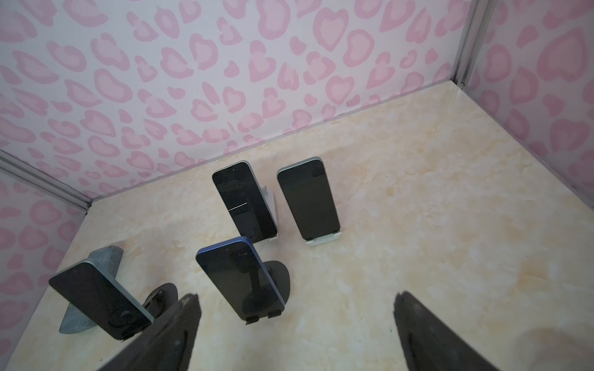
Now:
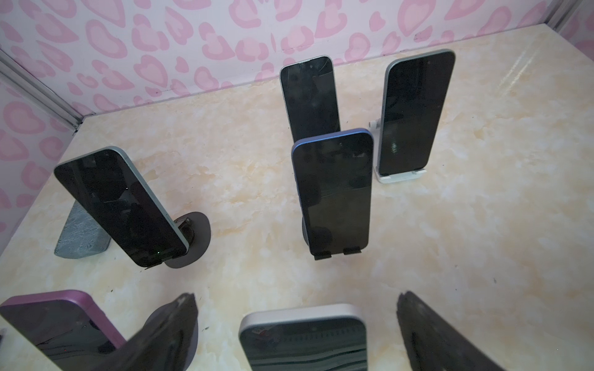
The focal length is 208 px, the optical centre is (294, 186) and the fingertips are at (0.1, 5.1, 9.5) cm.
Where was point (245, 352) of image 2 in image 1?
out of view
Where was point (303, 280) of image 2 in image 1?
[243, 341]
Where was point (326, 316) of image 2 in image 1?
out of view
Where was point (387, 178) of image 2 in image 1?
[311, 242]
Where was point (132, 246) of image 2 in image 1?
[109, 326]
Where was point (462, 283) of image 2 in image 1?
[364, 335]
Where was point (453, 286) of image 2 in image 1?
[357, 337]
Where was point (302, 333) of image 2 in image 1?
out of view
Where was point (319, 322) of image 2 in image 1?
out of view
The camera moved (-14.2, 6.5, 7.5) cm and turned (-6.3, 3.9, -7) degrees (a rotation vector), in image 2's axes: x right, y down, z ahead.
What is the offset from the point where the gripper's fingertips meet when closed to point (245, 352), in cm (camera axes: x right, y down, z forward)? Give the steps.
In image 1: out of view, so can't triangulate
Estimated depth ≈ 11.7 cm
Right of the camera ≈ -2.7 cm
Down from the camera ≈ 8.7 cm
Offset = (right, down, depth) - fingertips = (-2.7, 8.7, 11.7) - (0.1, 5.1, 9.5) = (-2.8, 3.6, 2.2) cm
Between the fingers? no
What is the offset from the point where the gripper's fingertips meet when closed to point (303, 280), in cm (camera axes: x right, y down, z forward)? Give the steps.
In image 1: (243, 341)
Lens distortion: small
With the camera's turn undone = (243, 341) rotated by (6.3, -3.9, 7) degrees = (215, 303)
Parallax in x = 215 - 303 = -88 px
Pixels from centre = 215 - 294 = -79 px
Depth = (focal length · move right - pixels from centre · move ahead) / parallax = (208 · (-14.2) - (-79) · 7.5) / (-88) = (-2953.6 - (-592.5)) / (-88) = -2361.1 / (-88) = 26.8 cm
Right of the camera ≈ 1.1 cm
Down from the camera ≈ 11.3 cm
Offset = (right, down, depth) - fingertips = (1.1, 11.3, 26.8) - (0.1, 5.1, 9.5) = (1.0, 6.2, 17.3) cm
Between the fingers? no
